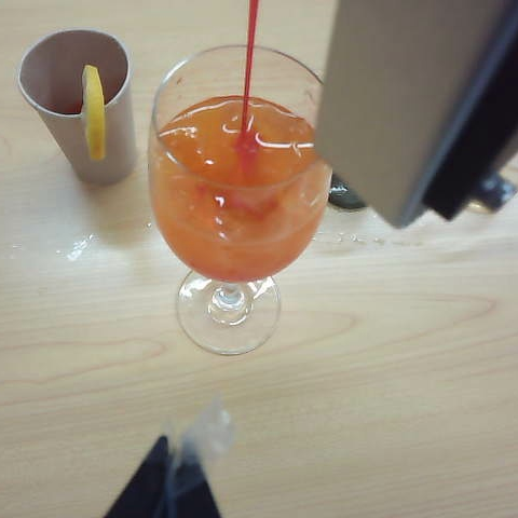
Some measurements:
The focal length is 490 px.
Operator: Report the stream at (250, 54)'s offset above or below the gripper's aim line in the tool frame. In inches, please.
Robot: Move the gripper 2.3 inches up.
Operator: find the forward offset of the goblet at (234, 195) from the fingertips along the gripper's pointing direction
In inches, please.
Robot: 3.7 inches more.
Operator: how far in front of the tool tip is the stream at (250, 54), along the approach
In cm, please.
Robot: 13.7 centimeters.
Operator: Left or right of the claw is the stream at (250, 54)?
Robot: Should be right.
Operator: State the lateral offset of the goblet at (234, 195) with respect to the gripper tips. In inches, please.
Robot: 0.5 inches right or so.
